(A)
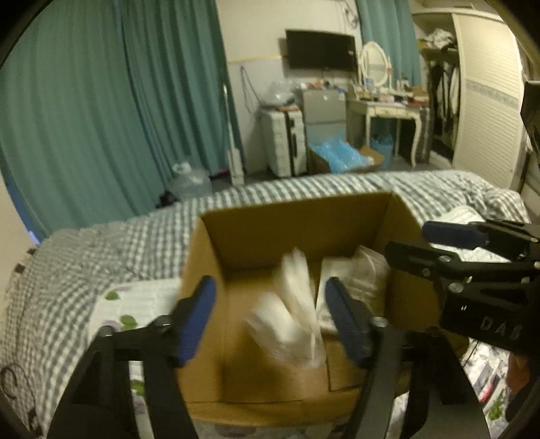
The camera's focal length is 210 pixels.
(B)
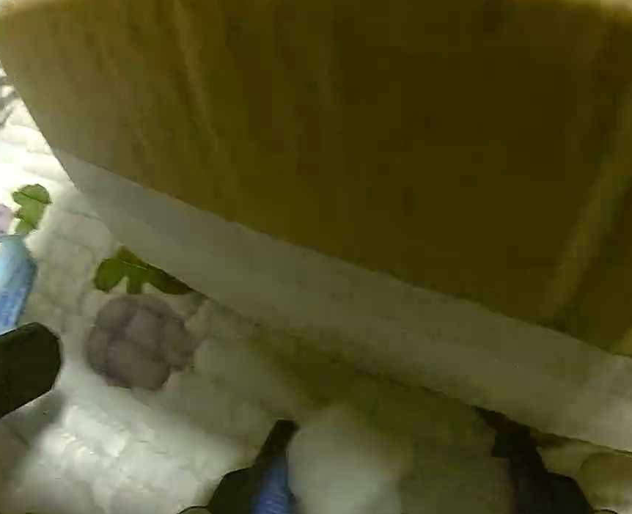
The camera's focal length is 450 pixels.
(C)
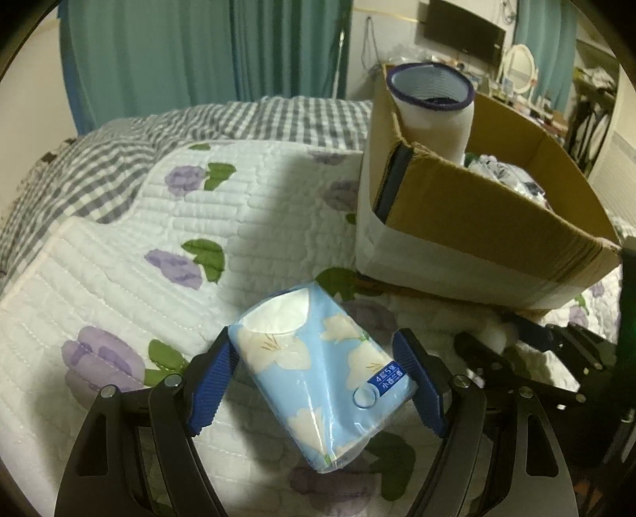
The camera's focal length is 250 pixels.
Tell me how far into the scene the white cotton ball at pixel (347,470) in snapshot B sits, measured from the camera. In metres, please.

It's roughly 0.10 m from the lens.

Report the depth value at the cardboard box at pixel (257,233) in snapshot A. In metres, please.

It's roughly 0.24 m from the lens.

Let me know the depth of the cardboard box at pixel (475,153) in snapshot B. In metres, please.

Somewhere near 0.04 m.

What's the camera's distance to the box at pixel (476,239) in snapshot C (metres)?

Close to 0.10 m.

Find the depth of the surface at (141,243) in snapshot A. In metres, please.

0.36 m.

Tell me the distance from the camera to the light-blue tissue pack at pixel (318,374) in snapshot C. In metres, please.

I'd estimate 0.09 m.

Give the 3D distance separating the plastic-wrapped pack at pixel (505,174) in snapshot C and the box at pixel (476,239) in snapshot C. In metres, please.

That's roughly 0.09 m.

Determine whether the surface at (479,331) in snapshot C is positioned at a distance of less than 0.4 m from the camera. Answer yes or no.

Yes.

